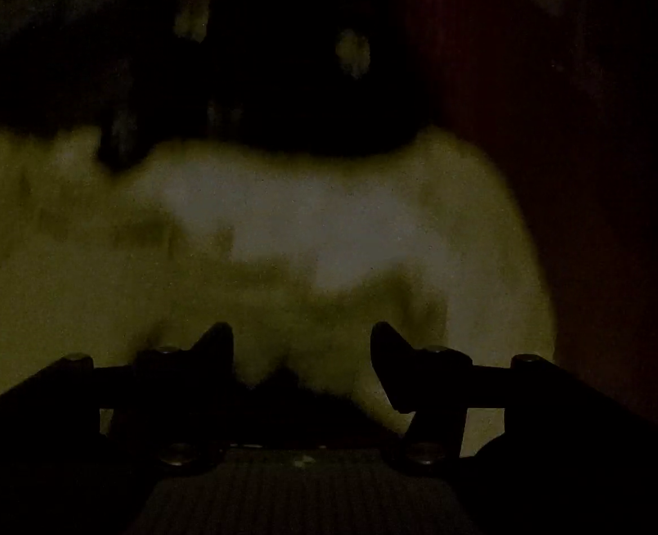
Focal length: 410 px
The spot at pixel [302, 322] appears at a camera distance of 36.9 cm.
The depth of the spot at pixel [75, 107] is 42.4 cm.
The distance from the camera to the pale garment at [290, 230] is 41.3 cm.
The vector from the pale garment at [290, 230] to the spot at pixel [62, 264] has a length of 24.2 cm.
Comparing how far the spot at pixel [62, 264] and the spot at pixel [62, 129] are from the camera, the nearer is the spot at pixel [62, 264].
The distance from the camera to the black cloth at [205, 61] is 40.3 cm.
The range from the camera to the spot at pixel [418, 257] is 40.5 cm.
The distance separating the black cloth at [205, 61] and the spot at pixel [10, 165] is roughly 31.3 cm.
